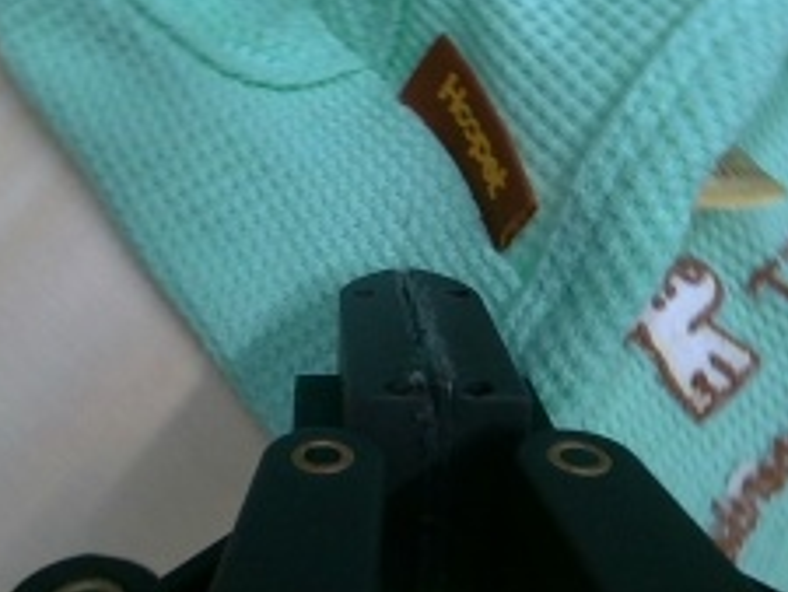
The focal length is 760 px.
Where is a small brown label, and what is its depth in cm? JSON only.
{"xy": [471, 141], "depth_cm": 12.1}
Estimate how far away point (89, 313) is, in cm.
11.0
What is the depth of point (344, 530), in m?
0.059
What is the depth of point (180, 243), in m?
0.103
